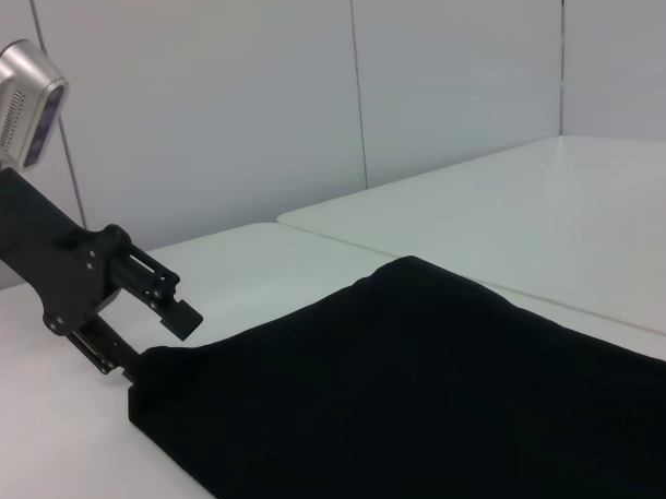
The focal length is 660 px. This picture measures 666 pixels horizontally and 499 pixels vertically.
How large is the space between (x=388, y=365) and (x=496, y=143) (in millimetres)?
741

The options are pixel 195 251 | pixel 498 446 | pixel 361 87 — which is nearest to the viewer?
pixel 498 446

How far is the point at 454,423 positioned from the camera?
1.169ft

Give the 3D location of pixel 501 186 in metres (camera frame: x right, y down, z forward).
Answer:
(0.221, -0.083, 0.868)

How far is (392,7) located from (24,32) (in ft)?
1.540

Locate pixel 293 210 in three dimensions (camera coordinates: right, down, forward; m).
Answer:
(-0.055, -0.054, 0.907)

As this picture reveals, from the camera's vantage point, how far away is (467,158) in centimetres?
105.5

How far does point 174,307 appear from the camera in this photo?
40.0cm

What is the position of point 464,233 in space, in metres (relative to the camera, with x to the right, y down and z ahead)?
(0.137, -0.017, 0.689)

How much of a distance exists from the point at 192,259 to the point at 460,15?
21.97 inches

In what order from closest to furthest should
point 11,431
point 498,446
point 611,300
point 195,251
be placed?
point 498,446, point 11,431, point 611,300, point 195,251

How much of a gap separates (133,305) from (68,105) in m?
0.273

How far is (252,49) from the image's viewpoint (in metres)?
0.822

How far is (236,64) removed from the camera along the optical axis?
2.677 ft

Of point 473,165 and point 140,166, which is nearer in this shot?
point 140,166

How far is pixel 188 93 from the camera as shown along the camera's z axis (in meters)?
0.794

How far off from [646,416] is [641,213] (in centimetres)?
39.7

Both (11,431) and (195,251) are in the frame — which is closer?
(11,431)

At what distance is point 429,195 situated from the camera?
0.857 metres

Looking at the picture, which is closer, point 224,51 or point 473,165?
point 224,51

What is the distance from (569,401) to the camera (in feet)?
1.198

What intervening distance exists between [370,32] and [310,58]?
0.100 m

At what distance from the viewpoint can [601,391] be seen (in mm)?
370
